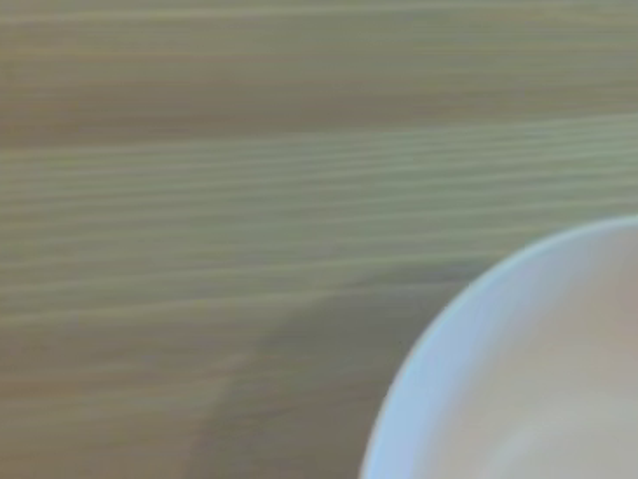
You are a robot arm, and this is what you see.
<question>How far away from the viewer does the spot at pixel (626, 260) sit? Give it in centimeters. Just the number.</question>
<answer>21.2</answer>
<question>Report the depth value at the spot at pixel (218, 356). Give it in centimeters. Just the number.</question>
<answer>23.7</answer>
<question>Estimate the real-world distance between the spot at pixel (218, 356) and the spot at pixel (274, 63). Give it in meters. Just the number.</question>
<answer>0.077</answer>
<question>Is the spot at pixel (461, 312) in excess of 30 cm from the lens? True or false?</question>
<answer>False.</answer>
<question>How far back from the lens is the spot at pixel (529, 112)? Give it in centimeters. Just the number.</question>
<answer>26.6</answer>
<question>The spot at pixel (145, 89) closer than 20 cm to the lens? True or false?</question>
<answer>False.</answer>
